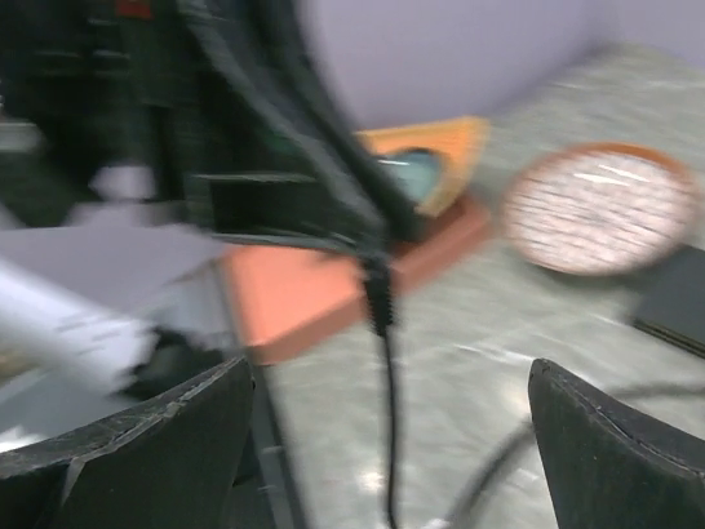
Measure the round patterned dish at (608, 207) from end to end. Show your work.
True size ≈ 21.0 cm
Edge pixels: (502, 209), (697, 209)
Size in pixels = 697 - 502 = 195 px
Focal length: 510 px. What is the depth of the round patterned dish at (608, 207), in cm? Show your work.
Distance = focal length × true size / size in pixels = 510 × 21.0 / 195 = 54.9 cm
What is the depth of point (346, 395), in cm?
58.1
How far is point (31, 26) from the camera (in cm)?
20.4
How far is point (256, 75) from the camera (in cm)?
17.5
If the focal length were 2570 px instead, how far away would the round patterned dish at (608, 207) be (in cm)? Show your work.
Distance = focal length × true size / size in pixels = 2570 × 21.0 / 195 = 276.8 cm
